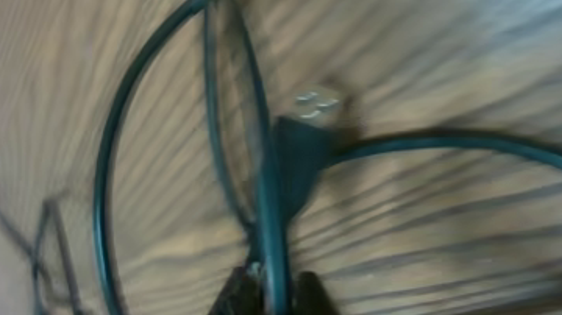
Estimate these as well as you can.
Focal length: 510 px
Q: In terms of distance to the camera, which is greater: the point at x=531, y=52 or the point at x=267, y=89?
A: point at x=267, y=89
